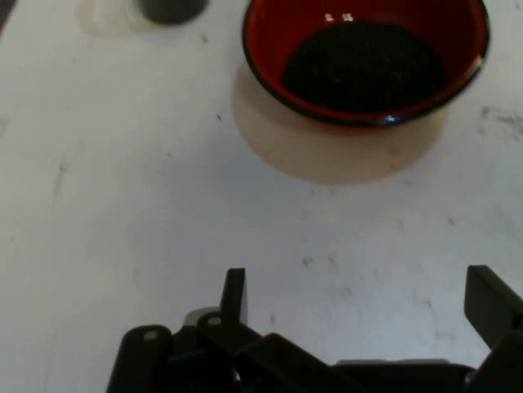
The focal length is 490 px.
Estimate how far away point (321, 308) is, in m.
0.297
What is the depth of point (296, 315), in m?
0.297
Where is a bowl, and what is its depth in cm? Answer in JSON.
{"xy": [368, 57], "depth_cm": 36.8}
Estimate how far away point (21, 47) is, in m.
0.417
